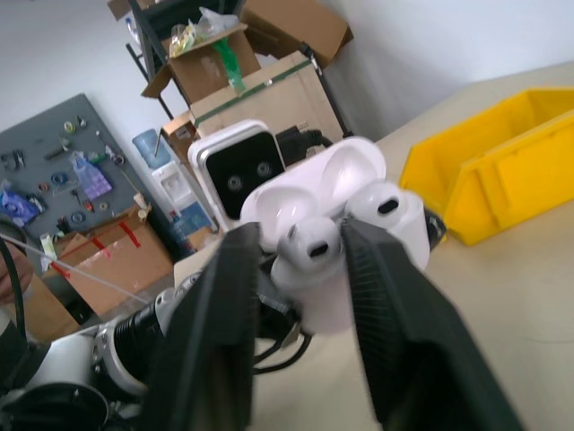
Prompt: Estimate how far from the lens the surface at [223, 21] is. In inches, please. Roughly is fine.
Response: 39 in

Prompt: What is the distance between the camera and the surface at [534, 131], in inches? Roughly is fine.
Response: 12 in

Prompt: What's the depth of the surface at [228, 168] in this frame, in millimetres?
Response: 191 mm

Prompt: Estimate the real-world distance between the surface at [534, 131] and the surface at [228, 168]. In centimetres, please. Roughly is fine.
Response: 27 cm

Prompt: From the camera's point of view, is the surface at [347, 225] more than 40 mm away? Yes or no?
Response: Yes

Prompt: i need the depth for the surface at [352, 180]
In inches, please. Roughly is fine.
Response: 4 in

